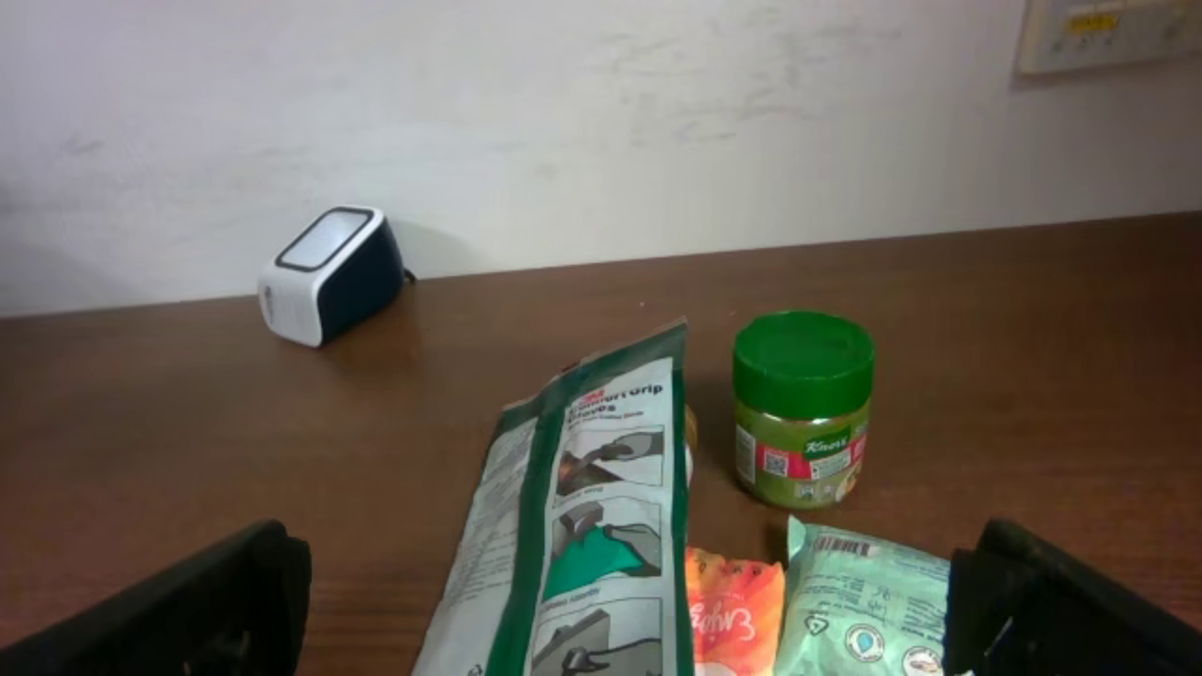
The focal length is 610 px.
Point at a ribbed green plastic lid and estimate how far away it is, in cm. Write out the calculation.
Position in the image: (802, 350)
Edge pixels: (735, 365), (872, 365)
Apparent size = 872 - 735 = 137 px
True size ≈ 6.1 cm
Depth = focal length · true size / apparent size = 610 · 6.1 / 137 = 27.2 cm
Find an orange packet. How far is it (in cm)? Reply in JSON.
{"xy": [737, 588], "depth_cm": 24.3}
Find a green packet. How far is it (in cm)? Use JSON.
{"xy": [866, 588], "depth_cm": 22.9}
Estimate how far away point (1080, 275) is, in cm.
49.2
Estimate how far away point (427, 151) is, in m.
0.58
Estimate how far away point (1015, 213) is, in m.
0.58
